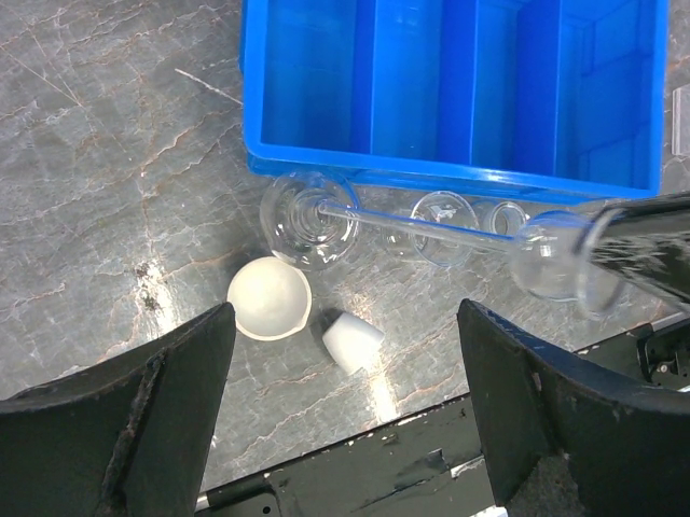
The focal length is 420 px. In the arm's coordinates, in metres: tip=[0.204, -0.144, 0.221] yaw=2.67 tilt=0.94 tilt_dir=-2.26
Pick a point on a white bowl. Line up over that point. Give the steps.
White bowl: at (270, 293)
Where the gripper would land: (280, 290)
Gap right in the picture ≈ -0.009 m
Gap up in the picture ≈ -0.002 m
Picture right, in the arm's axes = (cos(yaw), sin(yaw)) = (cos(2.67), sin(2.67)) = (-0.891, 0.454)
Picture up, in the arm's axes = (-sin(yaw), cos(yaw)) = (-0.454, -0.891)
Move = gap right × picture right + gap up × picture up = -0.009 × (-0.891, 0.454) + (-0.002) × (-0.454, -0.891) = (0.009, -0.002) m
Goal = tip + move = (0.204, -0.144) + (0.009, -0.002) = (0.213, -0.146) m
Length of the move = √(0.009² + (-0.002)²) = 0.009 m
Lined up to begin with (within 0.02 m)? 0.009 < 0.02, so yes
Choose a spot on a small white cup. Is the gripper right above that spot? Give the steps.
Small white cup: at (353, 341)
Where the gripper would land: (280, 290)
Gap right in the picture ≈ 0.054 m
Gap up in the picture ≈ -0.041 m
Picture right, in the arm's axes = (cos(yaw), sin(yaw)) = (cos(2.67), sin(2.67)) = (-0.891, 0.454)
Picture up, in the arm's axes = (-sin(yaw), cos(yaw)) = (-0.454, -0.891)
Move = gap right × picture right + gap up × picture up = 0.054 × (-0.891, 0.454) + (-0.041) × (-0.454, -0.891) = (-0.029, 0.061) m
Goal = tip + move = (0.204, -0.144) + (-0.029, 0.061) = (0.175, -0.083) m
Length of the move = √((-0.029)² + 0.061²) = 0.068 m
Lined up (within 0.02 m)? 0.068 ≥ 0.02, so no
